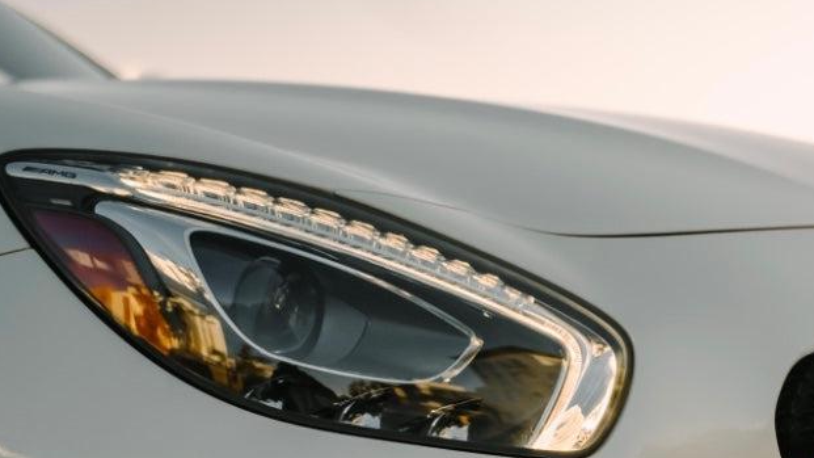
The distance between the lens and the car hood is 223 cm.
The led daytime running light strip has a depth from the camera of 195 cm.
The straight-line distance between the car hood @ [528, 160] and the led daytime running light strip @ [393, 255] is 32 cm.
